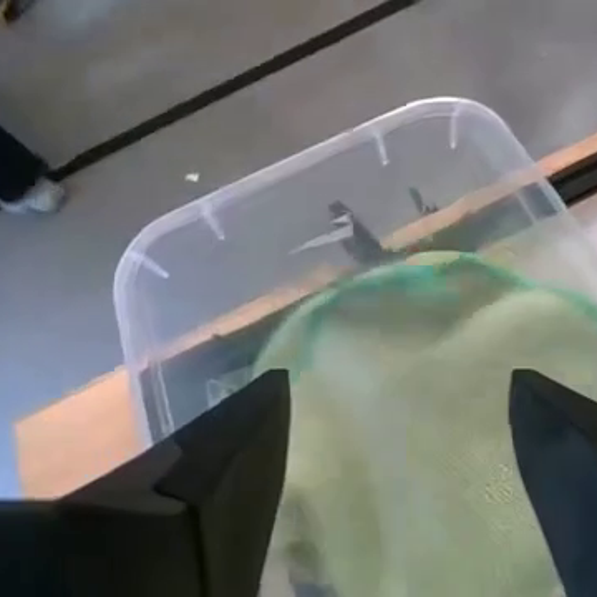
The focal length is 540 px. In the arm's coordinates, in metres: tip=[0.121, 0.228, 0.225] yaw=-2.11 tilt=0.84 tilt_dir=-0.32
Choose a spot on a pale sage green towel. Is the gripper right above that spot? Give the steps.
Pale sage green towel: pixel (453, 398)
Going straight down, the gripper lands at: (469, 512)
Error right in the image: about 0.004 m
Error up in the image: about 0.024 m
Image right, in the arm's axes = (cos(yaw), sin(yaw)) = (cos(-2.11), sin(-2.11)) = (-0.513, -0.858)
Image up, in the arm's axes = (-sin(yaw), cos(yaw)) = (0.858, -0.513)
Move = error right * image right + error up * image up = 0.004 * (-0.513, -0.858) + 0.024 * (0.858, -0.513) = (0.019, -0.016) m
Goal = tip + move = (0.121, 0.228) + (0.019, -0.016) = (0.140, 0.212) m
Length of the move = sqrt(0.019^2 + (-0.016)^2) = 0.025 m
Lined up (within 0.02 m)? 0.025 >= 0.02, so no
